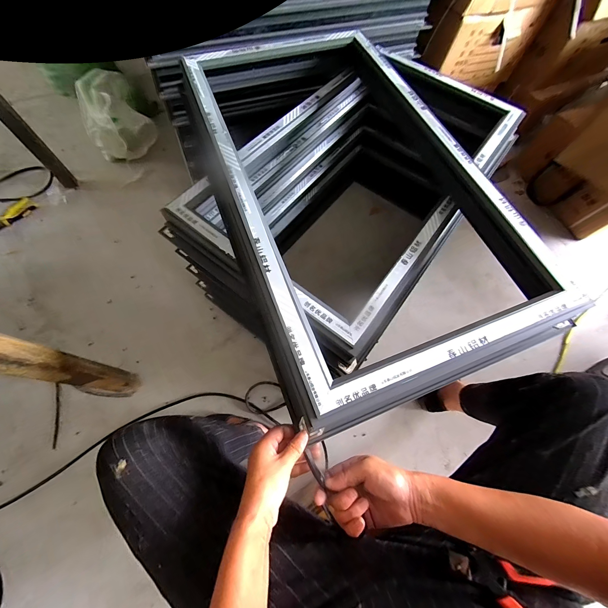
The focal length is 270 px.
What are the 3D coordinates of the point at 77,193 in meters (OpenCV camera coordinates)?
(-0.950, -0.465, 1.146)

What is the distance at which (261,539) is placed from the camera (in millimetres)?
307

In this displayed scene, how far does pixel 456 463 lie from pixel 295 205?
3.127ft

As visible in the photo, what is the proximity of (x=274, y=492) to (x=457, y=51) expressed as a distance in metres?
1.394

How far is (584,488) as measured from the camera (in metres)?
0.352

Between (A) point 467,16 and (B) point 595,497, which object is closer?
(B) point 595,497

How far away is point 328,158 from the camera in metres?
0.953

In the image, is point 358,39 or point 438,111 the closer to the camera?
point 358,39

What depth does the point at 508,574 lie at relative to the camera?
0.327 metres

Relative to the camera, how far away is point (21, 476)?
75.3cm

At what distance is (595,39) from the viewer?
1011 millimetres

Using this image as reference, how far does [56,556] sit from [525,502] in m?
1.028

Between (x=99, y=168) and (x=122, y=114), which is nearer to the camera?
(x=122, y=114)

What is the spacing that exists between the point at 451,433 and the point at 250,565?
75.9 centimetres

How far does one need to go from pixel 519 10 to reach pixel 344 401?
1381 millimetres

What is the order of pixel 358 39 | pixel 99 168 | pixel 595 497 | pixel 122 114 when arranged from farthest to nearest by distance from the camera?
pixel 99 168
pixel 122 114
pixel 358 39
pixel 595 497

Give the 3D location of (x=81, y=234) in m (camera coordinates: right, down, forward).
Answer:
(-0.874, -0.274, 1.073)

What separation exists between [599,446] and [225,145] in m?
0.761

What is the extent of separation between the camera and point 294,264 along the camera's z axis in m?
1.098

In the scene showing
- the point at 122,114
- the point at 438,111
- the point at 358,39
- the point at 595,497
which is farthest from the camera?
the point at 122,114

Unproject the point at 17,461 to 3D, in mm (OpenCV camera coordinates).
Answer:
(-808, 443, 770)

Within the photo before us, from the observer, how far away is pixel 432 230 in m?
0.572

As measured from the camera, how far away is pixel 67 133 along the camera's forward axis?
1.322 m
